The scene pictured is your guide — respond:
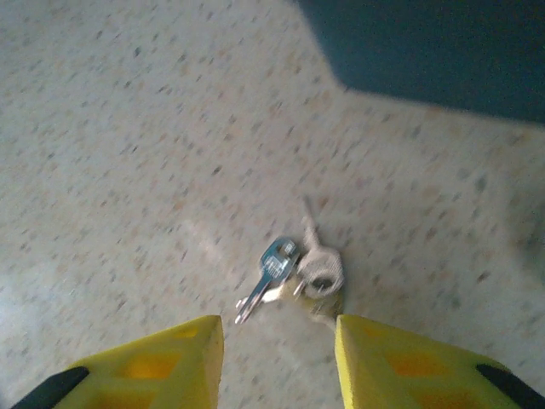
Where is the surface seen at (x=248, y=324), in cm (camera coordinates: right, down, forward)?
(-1.0, 4.7, 13.5)

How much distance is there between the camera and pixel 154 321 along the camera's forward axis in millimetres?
152

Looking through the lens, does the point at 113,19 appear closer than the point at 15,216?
Yes

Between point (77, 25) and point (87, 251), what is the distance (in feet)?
0.39

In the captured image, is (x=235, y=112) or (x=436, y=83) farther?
(x=235, y=112)

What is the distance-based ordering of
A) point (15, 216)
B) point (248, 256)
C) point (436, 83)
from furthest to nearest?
1. point (15, 216)
2. point (248, 256)
3. point (436, 83)

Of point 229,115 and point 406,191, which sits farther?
point 229,115

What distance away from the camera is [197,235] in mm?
144

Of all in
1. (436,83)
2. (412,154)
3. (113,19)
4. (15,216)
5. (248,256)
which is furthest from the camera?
(15,216)

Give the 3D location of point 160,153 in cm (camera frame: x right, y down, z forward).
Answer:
(-5.2, -2.5, 15.2)

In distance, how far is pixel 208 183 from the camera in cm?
14.2

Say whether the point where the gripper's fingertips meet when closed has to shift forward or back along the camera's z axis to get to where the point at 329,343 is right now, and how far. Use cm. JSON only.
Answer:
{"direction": "forward", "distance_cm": 3.0}

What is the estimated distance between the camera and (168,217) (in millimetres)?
150

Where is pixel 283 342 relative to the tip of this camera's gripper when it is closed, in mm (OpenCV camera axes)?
(3, 17, 36)

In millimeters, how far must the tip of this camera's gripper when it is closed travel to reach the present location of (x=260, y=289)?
40

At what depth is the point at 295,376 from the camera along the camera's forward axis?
12.7 centimetres

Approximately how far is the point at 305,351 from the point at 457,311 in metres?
0.06

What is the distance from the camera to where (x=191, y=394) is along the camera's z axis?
63 mm

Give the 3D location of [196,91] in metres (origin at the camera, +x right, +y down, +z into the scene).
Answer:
(-0.034, -0.051, 0.145)

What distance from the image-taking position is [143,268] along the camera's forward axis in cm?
15.4

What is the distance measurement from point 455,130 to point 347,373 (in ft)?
0.27

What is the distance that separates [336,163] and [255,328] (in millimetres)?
72

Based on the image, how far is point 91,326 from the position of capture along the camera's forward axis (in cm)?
16.6

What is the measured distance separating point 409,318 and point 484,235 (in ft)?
0.12

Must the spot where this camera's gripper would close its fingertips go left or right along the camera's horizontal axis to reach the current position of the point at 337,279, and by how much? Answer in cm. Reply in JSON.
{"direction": "right", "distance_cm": 2.2}

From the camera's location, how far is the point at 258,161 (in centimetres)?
13.4
